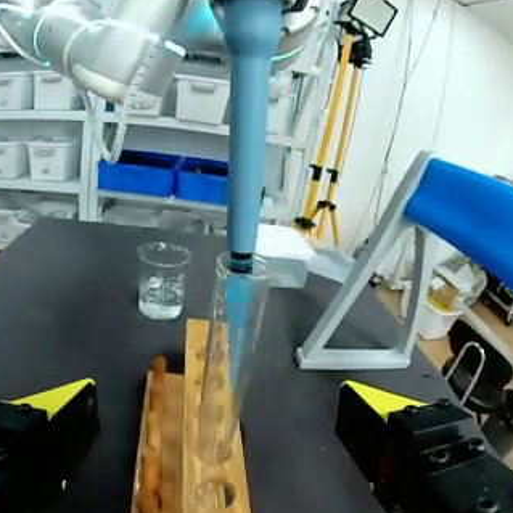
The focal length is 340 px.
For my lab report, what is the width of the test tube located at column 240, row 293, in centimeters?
2.0
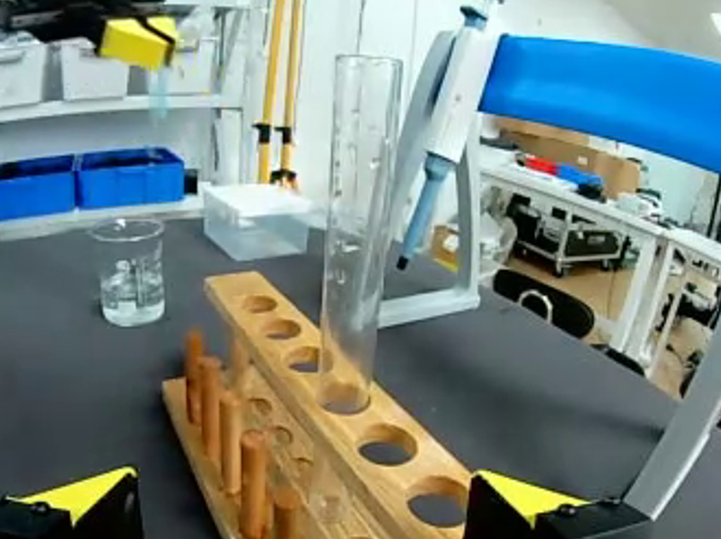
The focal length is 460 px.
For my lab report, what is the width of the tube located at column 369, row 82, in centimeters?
1.9
